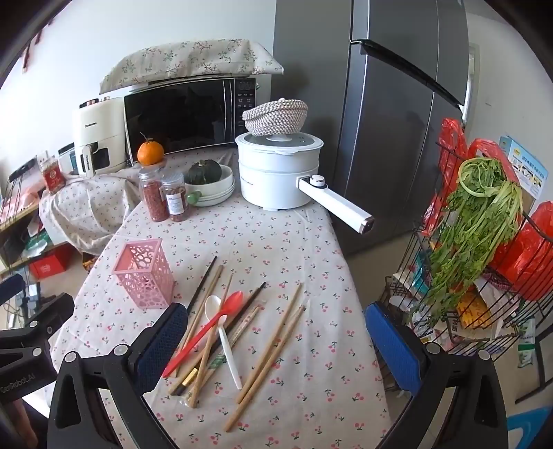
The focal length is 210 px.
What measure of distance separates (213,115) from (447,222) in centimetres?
70.7

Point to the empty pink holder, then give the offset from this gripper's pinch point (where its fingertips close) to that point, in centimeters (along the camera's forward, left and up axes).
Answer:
(145, 273), offset (13.7, 19.4, -0.8)

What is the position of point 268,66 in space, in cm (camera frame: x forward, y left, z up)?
(50.2, 3.2, 56.1)

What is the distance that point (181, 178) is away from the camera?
1.517 feet

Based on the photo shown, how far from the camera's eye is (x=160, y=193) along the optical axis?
0.47 metres

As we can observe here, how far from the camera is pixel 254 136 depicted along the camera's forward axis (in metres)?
0.54

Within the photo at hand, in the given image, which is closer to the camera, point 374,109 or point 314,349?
point 314,349

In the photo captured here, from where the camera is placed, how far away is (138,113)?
1.538 feet

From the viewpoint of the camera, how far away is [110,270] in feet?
1.22

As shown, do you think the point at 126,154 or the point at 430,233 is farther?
the point at 126,154

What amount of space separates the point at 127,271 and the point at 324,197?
399 mm

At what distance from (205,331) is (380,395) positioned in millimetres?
275

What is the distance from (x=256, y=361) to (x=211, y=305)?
0.392 ft

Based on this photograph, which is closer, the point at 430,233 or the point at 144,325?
the point at 144,325

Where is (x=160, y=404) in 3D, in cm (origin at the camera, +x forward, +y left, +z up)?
(19.6, 16.2, -22.3)

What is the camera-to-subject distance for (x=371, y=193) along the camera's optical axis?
676 mm

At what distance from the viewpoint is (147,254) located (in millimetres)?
324

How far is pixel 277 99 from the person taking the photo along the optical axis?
32.31 inches
